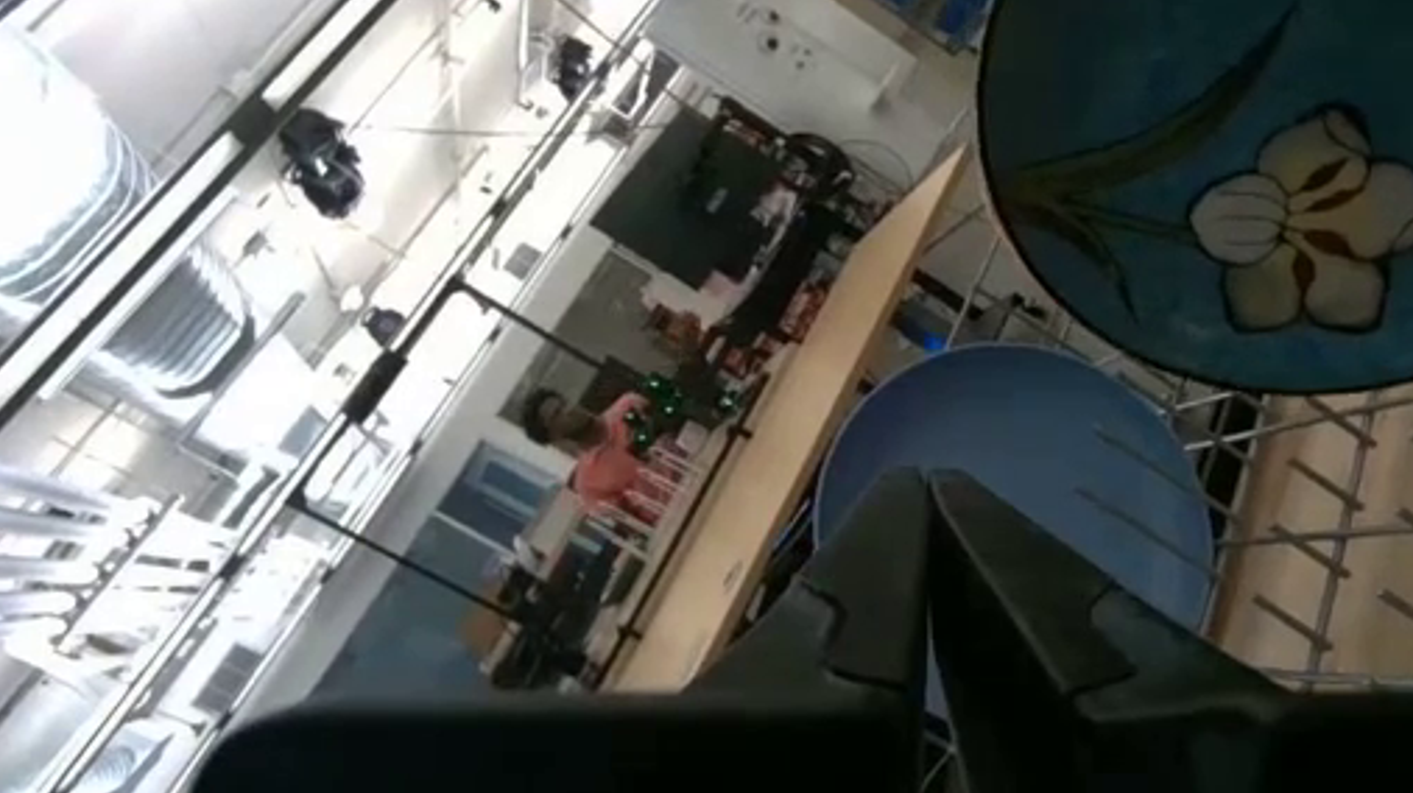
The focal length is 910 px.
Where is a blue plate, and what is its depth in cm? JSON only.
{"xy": [1006, 411], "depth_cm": 49.6}
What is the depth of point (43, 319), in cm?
216.9
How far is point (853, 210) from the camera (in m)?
3.13
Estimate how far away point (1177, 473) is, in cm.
45.8
